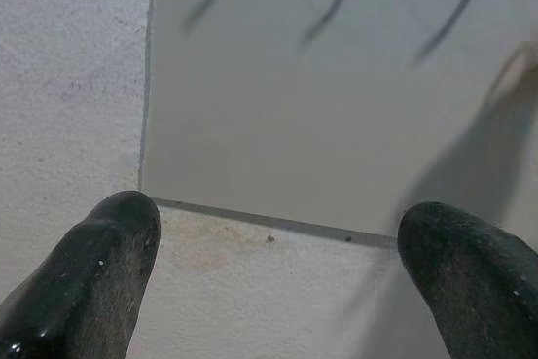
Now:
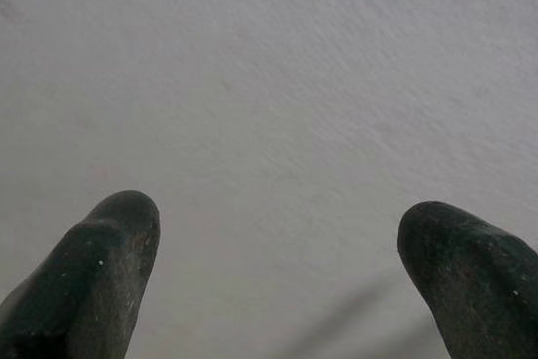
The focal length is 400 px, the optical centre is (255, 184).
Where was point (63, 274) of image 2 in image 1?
on the gripper
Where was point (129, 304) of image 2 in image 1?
on the gripper
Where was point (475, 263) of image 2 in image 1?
on the gripper
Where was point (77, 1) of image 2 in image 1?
out of view
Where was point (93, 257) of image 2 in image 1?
on the gripper
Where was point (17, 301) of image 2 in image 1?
on the gripper
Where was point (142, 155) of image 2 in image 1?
out of view
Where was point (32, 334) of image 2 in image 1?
on the gripper
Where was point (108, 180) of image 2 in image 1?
out of view
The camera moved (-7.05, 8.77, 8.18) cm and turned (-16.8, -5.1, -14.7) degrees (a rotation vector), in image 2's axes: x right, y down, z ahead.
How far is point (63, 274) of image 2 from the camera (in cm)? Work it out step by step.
In image 1: it moves with the camera, so can't triangulate
Estimated depth ≈ 6.4 cm
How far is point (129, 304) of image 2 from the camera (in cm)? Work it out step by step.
In image 1: it moves with the camera, so can't triangulate
Estimated depth ≈ 8.4 cm
